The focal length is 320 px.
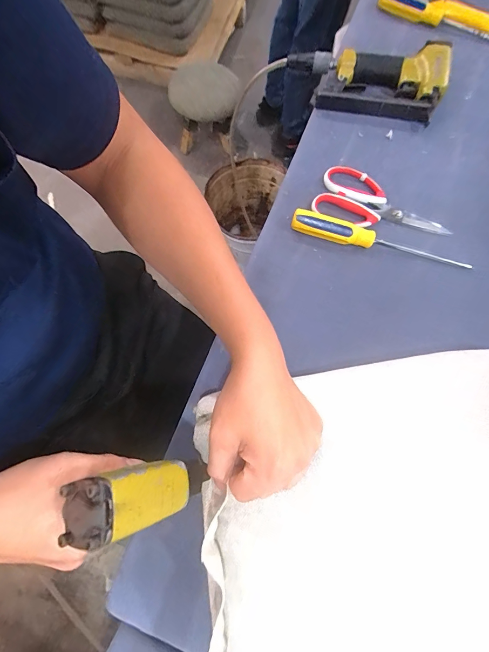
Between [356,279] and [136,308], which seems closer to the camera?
[356,279]

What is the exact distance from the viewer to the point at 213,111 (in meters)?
1.309

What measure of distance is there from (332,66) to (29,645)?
1.663 meters

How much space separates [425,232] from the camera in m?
0.456

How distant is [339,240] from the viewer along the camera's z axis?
0.438 metres

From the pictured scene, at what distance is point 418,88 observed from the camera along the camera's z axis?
49.8 cm

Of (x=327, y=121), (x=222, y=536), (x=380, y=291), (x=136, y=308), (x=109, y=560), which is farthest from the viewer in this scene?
(x=109, y=560)

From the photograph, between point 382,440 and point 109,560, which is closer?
point 382,440

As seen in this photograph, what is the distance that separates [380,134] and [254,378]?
472mm

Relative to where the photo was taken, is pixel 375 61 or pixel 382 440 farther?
pixel 375 61

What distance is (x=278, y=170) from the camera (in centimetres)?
103.4

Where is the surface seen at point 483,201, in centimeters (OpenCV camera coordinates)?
(36.6, -19.1, 48.7)

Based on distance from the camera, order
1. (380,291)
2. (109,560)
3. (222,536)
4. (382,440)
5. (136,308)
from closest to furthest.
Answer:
(222,536) < (382,440) < (380,291) < (136,308) < (109,560)

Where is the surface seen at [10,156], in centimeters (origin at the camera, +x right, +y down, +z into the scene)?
(-16.4, -11.9, 22.3)

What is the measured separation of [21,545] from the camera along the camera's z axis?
242mm

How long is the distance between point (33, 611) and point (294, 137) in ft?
6.254

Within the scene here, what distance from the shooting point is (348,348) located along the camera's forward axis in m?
0.409

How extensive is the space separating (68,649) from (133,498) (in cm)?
118.4

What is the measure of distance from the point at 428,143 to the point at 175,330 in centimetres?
49.4

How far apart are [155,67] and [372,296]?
1676mm

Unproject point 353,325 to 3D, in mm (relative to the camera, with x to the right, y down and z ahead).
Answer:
(144, -1, 420)

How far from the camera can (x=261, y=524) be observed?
289 millimetres

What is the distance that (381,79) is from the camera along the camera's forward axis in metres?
0.519
